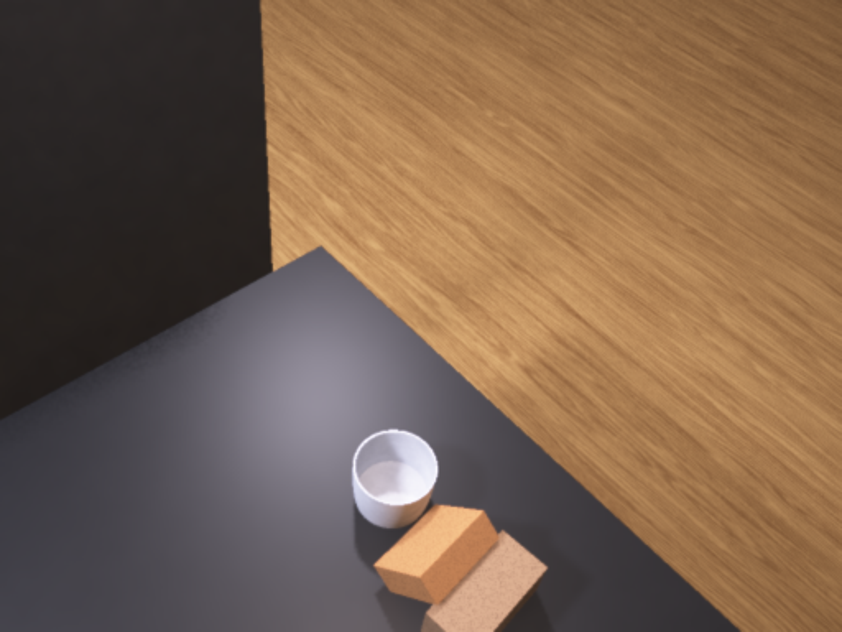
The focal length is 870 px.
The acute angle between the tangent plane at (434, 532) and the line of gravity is 42°.
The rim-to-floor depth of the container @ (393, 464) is 6.0 centimetres.
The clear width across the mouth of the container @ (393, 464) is 9.0 centimetres.
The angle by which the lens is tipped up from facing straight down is 40°.
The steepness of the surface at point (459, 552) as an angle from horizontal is 41°.
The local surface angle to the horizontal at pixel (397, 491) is 0°.
